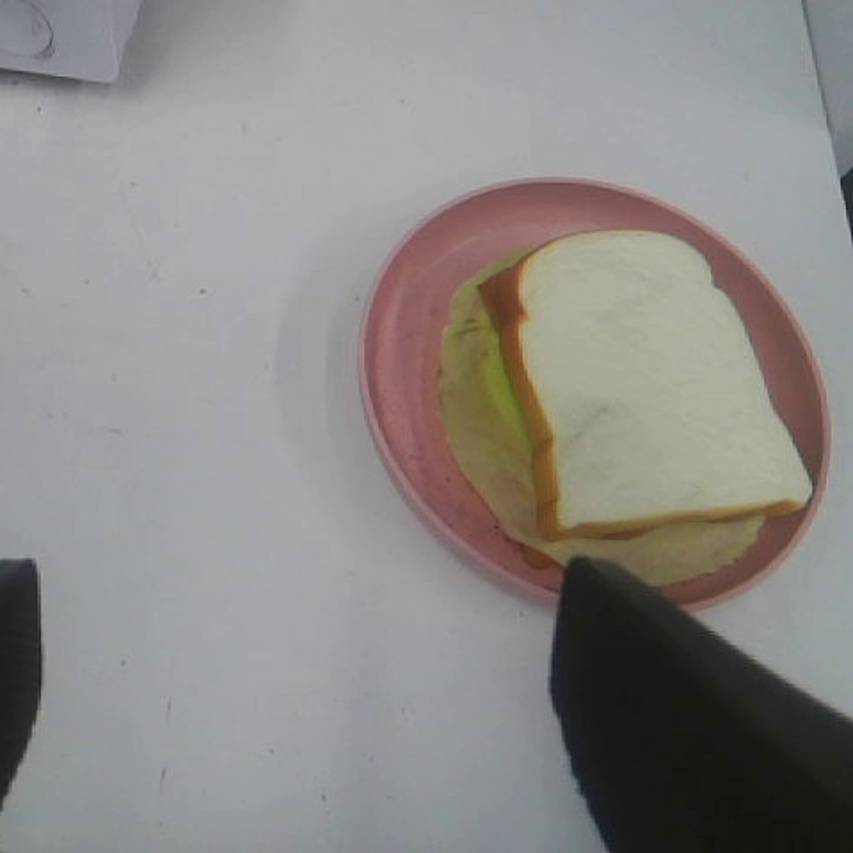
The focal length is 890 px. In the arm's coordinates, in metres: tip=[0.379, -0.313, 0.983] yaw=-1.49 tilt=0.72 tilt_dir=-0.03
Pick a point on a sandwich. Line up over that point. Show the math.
Sandwich: at (647, 382)
Spot straight below the gripper: (227, 686)
Gap right in the picture ≈ 0.167 m
Gap up in the picture ≈ 0.116 m
Picture right, in the arm's axes = (cos(yaw), sin(yaw)) = (cos(-1.49), sin(-1.49)) = (0.081, -0.997)
Picture up, in the arm's axes = (-sin(yaw), cos(yaw)) = (0.997, 0.081)
Move = gap right × picture right + gap up × picture up = 0.167 × (0.081, -0.997) + 0.116 × (0.997, 0.081) = (0.129, -0.157) m
Target = tip + move = (0.379, -0.313) + (0.129, -0.157) = (0.508, -0.470) m
Distance to move = √(0.129² + (-0.157)²) = 0.203 m
Lined up before moving (within 0.02 m)? 0.203 ≥ 0.02, so no
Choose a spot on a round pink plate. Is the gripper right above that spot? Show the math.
Round pink plate: at (400, 363)
Spot straight below the gripper: (227, 686)
Gap right in the picture ≈ 0.075 m
Gap up in the picture ≈ 0.138 m
Picture right, in the arm's axes = (cos(yaw), sin(yaw)) = (cos(-1.49), sin(-1.49)) = (0.081, -0.997)
Picture up, in the arm's axes = (-sin(yaw), cos(yaw)) = (0.997, 0.081)
Move = gap right × picture right + gap up × picture up = 0.075 × (0.081, -0.997) + 0.138 × (0.997, 0.081) = (0.144, -0.064) m
Target = tip + move = (0.379, -0.313) + (0.144, -0.064) = (0.523, -0.377) m
Distance to move = √(0.144² + (-0.064)²) = 0.158 m
Lined up (within 0.02 m)? 0.158 ≥ 0.02, so no
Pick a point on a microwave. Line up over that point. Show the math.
Microwave: at (27, 32)
Spot straight below the gripper: (227, 686)
Gap right in the picture ≈ -0.101 m
Gap up in the picture ≈ 0.290 m
Picture right, in the arm's axes = (cos(yaw), sin(yaw)) = (cos(-1.49), sin(-1.49)) = (0.081, -0.997)
Picture up, in the arm's axes = (-sin(yaw), cos(yaw)) = (0.997, 0.081)
Move = gap right × picture right + gap up × picture up = -0.101 × (0.081, -0.997) + 0.290 × (0.997, 0.081) = (0.281, 0.124) m
Target = tip + move = (0.379, -0.313) + (0.281, 0.124) = (0.660, -0.189) m
Distance to move = √(0.281² + 0.124²) = 0.307 m
Lined up before moving (within 0.02 m)? 0.307 ≥ 0.02, so no
